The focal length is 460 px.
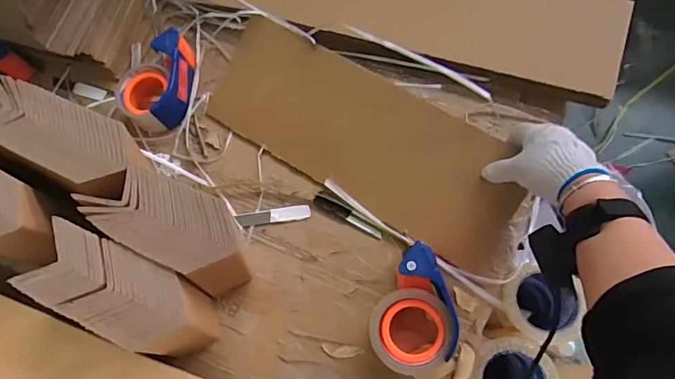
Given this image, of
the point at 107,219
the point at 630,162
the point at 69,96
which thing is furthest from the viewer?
the point at 630,162

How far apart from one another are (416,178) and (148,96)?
0.43 meters

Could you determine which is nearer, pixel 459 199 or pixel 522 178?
pixel 522 178

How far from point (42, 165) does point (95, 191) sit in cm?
7.2

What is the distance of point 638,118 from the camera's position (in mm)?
1436

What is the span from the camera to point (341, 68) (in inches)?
24.84

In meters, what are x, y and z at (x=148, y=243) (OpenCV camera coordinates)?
(-0.196, 0.056, 0.464)

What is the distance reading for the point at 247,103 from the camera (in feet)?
2.20

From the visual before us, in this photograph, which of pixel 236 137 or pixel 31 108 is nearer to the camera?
pixel 31 108

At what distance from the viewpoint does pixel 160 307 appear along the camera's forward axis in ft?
1.46

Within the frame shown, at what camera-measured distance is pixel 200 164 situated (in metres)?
0.67

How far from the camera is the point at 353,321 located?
58.6 cm

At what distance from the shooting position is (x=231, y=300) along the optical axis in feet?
1.98

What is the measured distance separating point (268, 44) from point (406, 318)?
0.42 metres

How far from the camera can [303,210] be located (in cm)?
63.4

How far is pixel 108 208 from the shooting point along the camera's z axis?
483 millimetres

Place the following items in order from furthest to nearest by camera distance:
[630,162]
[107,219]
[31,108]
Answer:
1. [630,162]
2. [31,108]
3. [107,219]

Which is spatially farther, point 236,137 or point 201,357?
point 236,137

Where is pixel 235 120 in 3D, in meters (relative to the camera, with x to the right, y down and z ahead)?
(-0.151, -0.101, 0.677)

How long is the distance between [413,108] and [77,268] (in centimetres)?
42.8

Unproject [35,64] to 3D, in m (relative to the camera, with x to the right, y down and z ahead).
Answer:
(-0.504, -0.207, 0.756)

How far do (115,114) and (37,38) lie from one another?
0.14 m

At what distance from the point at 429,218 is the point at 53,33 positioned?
573 millimetres
